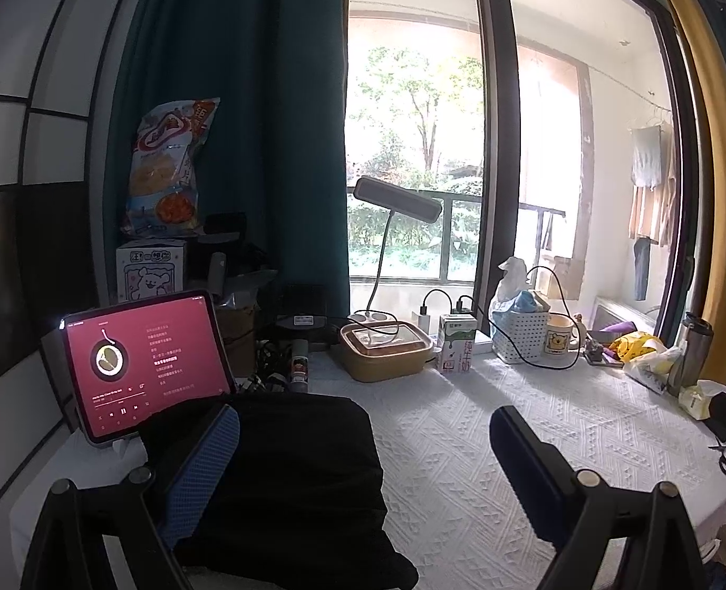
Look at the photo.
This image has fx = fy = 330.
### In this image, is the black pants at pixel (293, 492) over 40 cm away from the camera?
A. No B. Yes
A

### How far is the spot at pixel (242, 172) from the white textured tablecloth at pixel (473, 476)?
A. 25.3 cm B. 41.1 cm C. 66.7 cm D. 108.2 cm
C

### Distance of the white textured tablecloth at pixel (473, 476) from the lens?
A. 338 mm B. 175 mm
A

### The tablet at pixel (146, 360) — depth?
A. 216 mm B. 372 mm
B

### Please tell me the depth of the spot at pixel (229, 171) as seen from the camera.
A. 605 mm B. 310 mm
A

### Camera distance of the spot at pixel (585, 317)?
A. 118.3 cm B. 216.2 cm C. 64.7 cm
B

